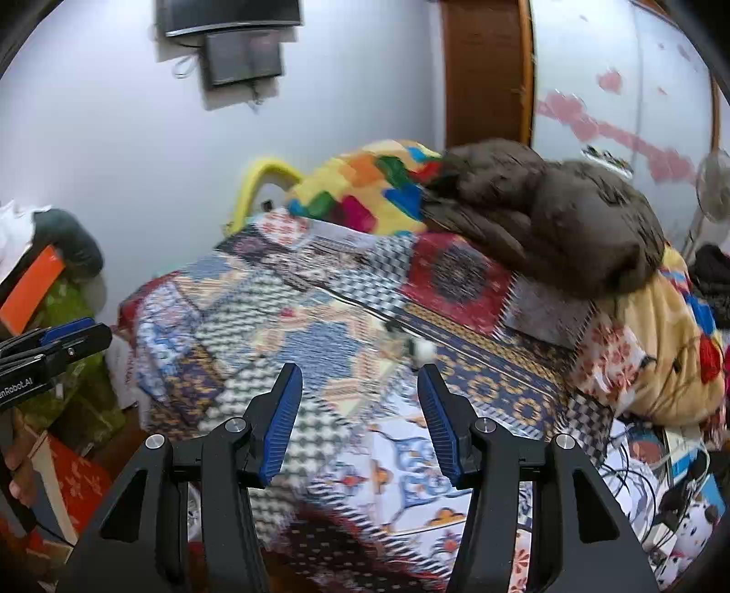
How far are the spot at pixel (389, 440) and the spot at pixel (231, 204) from each other in inches? Roughly is fine. Just the number.
47

Judge whether the spot at pixel (231, 204) lies more than 20 inches away from the camera. Write 1 for yes and 0 for no.
1

The spot at pixel (389, 440) or the spot at pixel (439, 523): which one is nearer the camera?
spot at pixel (439, 523)

Distance of the spot at pixel (171, 319) from the lens in inches? Roughly is fine. Just the number.
17

distance the spot at pixel (174, 224) and the spot at pixel (439, 523)
(Unit: inches) Roughly is fine. Just the number.
49

Which is at less depth: the spot at pixel (441, 112) or the spot at pixel (318, 464)?
spot at pixel (318, 464)

Guess how far the spot at pixel (174, 224) is from the lens. (Unit: inches) Roughly is fine. Just the number.
38

distance from the spot at pixel (318, 464) to the spot at pixel (441, 112) in inches? Roughly is fine. Just the number.
110

